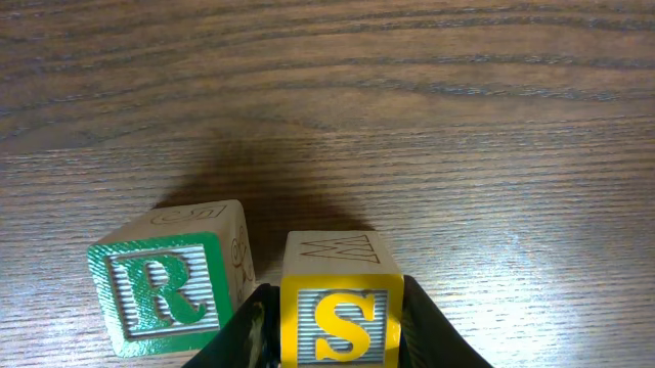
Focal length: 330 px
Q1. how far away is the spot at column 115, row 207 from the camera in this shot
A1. Approx. 104 millimeters.

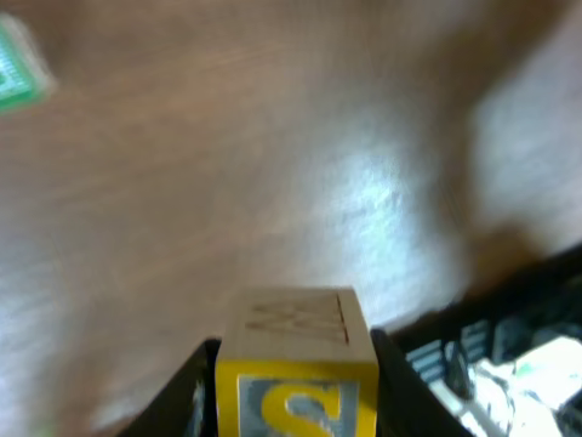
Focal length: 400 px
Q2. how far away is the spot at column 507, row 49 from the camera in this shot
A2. Approx. 245 millimeters.

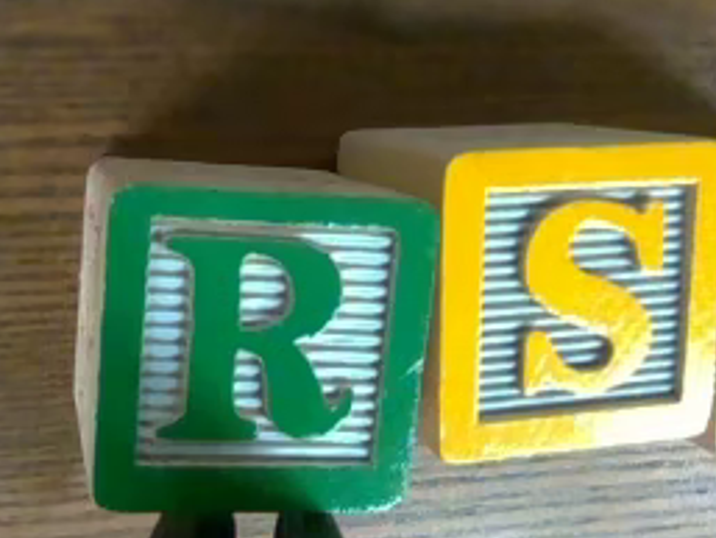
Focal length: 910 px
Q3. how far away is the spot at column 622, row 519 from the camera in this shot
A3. Approx. 138 millimeters.

